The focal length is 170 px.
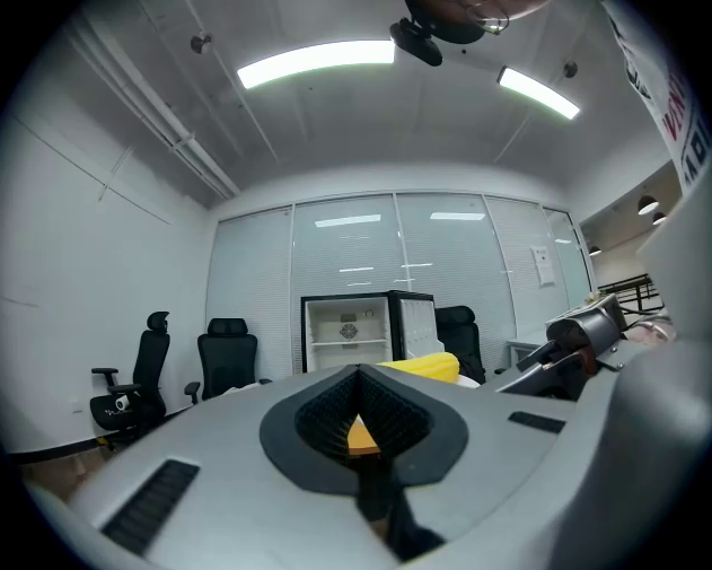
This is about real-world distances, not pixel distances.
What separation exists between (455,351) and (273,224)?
205.8 centimetres

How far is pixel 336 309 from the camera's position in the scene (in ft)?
3.037

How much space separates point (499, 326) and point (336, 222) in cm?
184.2

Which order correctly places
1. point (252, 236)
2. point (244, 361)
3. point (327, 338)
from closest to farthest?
point (327, 338), point (244, 361), point (252, 236)

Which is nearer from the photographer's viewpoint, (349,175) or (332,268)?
(332,268)

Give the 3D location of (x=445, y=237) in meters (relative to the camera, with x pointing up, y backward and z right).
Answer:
(0.458, -1.499, 0.860)

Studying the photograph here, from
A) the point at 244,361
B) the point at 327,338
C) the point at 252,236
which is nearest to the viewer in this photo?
the point at 327,338

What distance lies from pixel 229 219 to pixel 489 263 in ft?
9.639

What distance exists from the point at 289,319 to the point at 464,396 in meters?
1.517

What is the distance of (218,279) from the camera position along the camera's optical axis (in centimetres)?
156.2

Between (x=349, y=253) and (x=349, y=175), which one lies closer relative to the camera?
(x=349, y=253)

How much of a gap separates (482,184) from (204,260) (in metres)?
3.479

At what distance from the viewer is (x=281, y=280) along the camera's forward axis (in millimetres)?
1504

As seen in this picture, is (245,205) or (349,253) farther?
(245,205)

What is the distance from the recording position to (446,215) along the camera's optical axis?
155.6 centimetres

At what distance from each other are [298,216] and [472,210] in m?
1.875

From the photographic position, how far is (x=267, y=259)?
1.566 meters

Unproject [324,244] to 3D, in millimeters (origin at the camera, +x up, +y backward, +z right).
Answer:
(383, -1560, -297)

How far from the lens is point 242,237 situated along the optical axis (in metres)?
1.657

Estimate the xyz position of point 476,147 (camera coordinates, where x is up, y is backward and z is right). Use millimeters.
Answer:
(2015, -1750, 1759)

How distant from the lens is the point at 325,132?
6.138 feet

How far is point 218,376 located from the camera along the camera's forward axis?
1.035 metres

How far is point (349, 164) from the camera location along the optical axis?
69.98 inches
